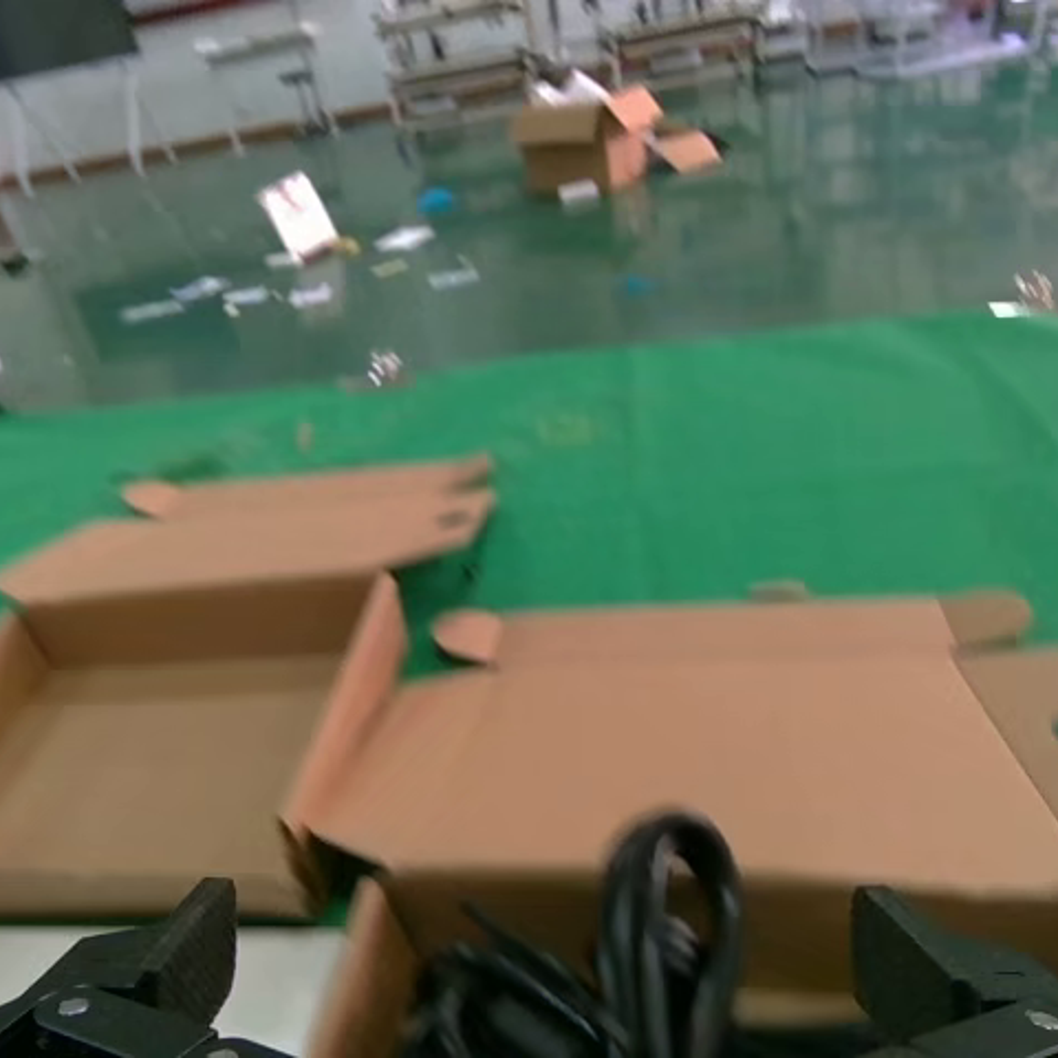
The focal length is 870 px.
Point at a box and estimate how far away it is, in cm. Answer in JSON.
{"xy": [583, 142], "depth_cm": 402.3}
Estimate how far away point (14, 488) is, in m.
0.800
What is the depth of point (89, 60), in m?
6.638
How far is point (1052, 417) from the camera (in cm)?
59.4
